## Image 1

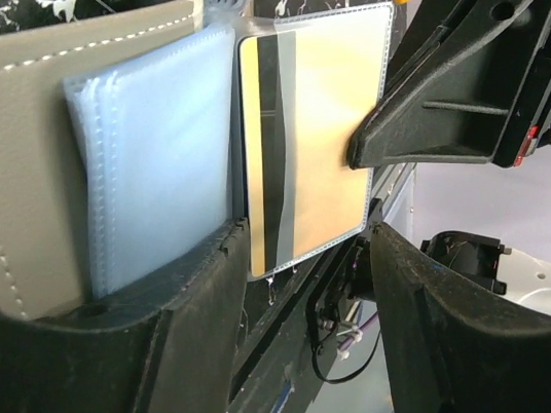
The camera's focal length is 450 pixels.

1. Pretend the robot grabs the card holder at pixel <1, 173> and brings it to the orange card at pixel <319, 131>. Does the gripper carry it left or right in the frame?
Right
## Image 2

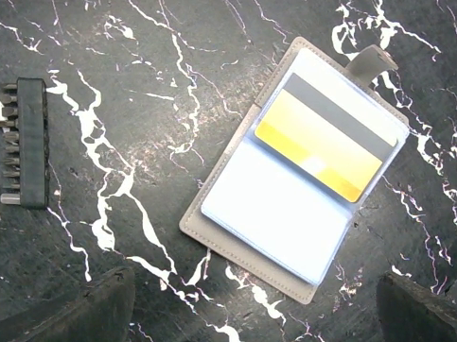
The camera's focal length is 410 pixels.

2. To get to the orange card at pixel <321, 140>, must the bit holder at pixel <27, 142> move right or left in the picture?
Right
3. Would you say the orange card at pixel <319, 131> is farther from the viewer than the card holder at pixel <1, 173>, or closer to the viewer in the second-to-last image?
Farther
